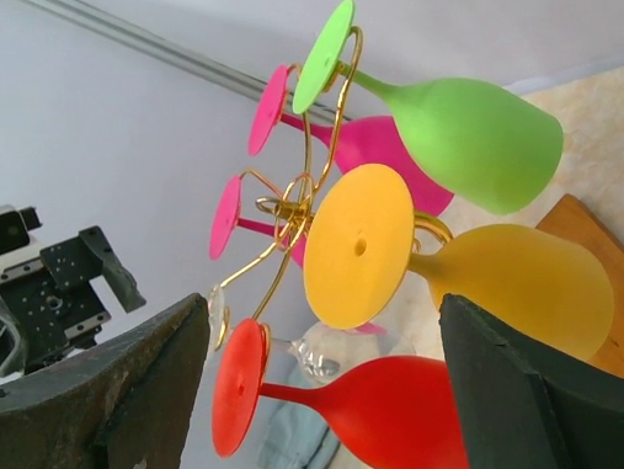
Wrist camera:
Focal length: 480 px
How far into the scene is the spot at (x=499, y=65), counting from the camera? Round it. Answer: 62 centimetres
How far into the scene is the spot at (x=107, y=69), counting from the camera? Round it. Answer: 85 centimetres
How far into the scene is the spot at (x=496, y=436), counting from the camera? Round it. Answer: 10 centimetres
